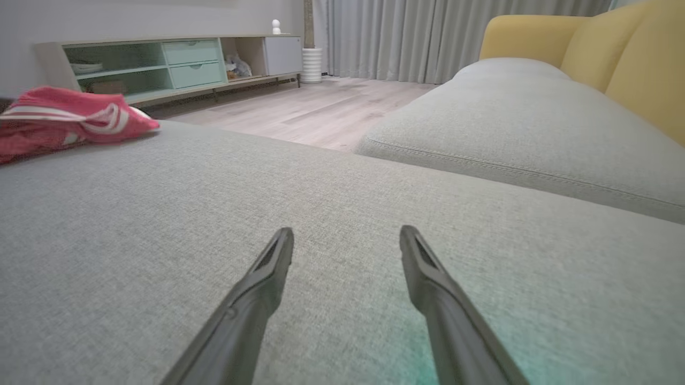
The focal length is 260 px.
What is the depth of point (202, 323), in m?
0.10
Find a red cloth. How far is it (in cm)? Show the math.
Location: (58, 118)
Edges: (69, 90), (79, 143)
Size in the image = √((79 − 69)² + (143 − 90)²) = 54 px
Actual size ≈ 5.9 cm
Depth = focal length × actual size ÷ size in the image = 260 × 5.9 ÷ 54 = 28.4 cm
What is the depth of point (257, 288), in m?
0.08
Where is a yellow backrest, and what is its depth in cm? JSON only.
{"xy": [600, 39], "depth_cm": 117.4}
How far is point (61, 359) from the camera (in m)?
0.09
